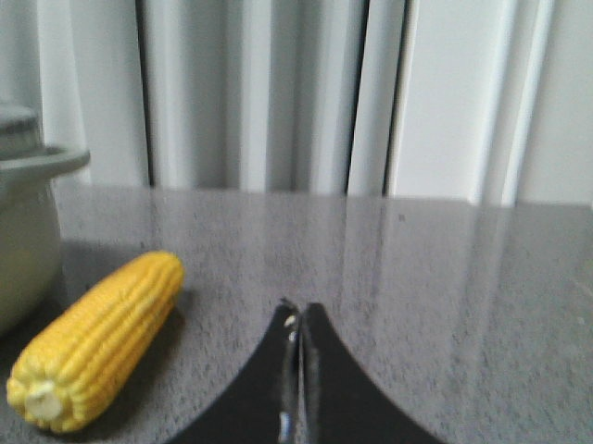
What is the true 3D distance from pixel column 309, row 275 to pixel column 291, row 22?
Somewhere around 41.4 cm.
For the log: distance between pixel column 287, row 277 and pixel column 356, row 330?
Straight line: 9.8 cm.
Estimate how far from the lens pixel column 291, row 22 is.
Looks like 66.1 cm.
Does pixel column 287, row 277 appear closer to the camera than pixel column 356, row 330 in this picture? (Y/N)
N
Which sits in front relative to the camera, pixel column 68, row 133 or pixel column 309, row 275?
pixel column 309, row 275
